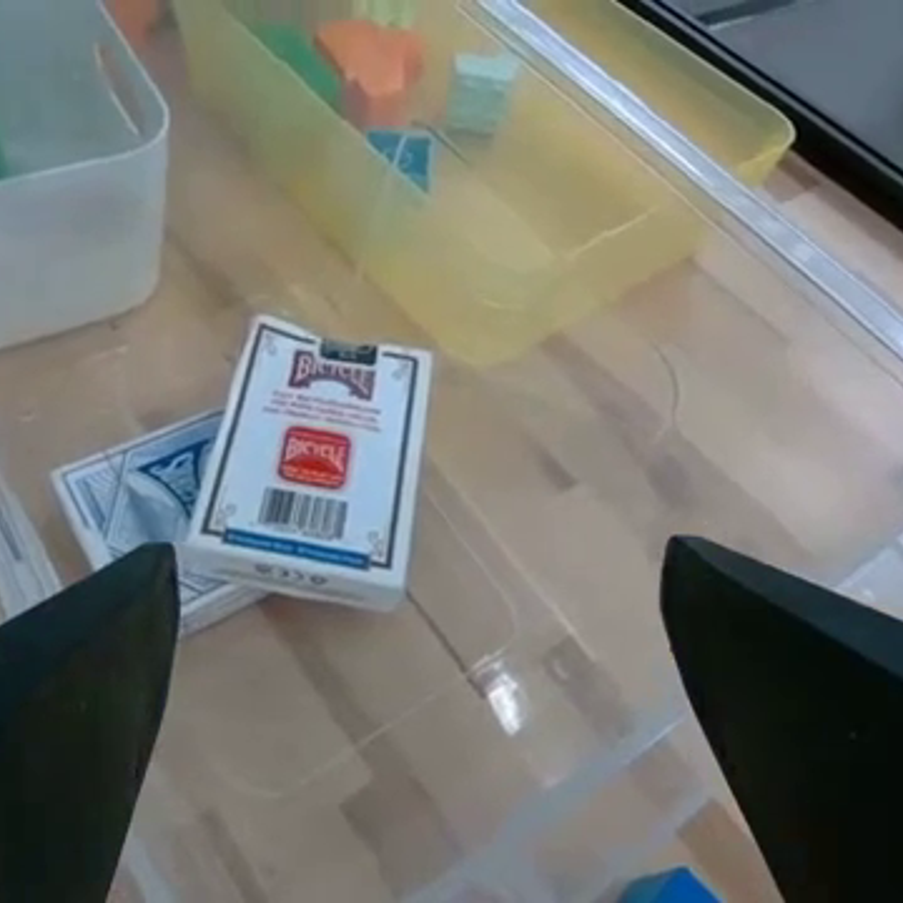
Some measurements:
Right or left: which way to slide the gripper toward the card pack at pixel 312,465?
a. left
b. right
a
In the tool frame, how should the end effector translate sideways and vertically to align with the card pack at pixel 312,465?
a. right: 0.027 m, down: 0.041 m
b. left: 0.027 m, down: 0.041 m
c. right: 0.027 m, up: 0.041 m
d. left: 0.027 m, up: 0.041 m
b
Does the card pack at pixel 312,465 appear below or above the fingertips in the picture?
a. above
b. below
a
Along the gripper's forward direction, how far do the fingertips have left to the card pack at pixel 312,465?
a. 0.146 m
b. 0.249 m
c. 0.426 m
a
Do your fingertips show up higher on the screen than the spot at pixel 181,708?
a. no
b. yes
b
